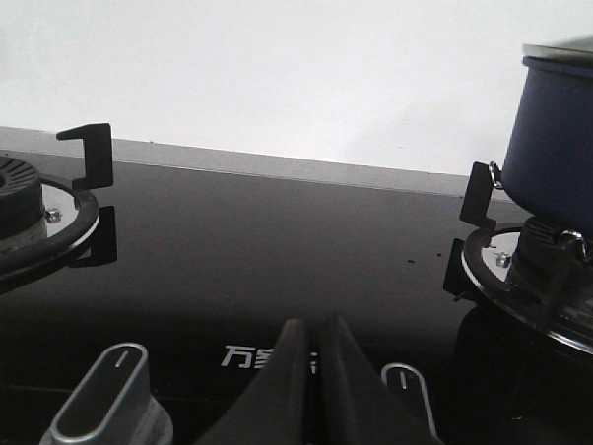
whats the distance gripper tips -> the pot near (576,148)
About 211 millimetres.
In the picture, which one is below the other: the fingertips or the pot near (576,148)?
The fingertips.
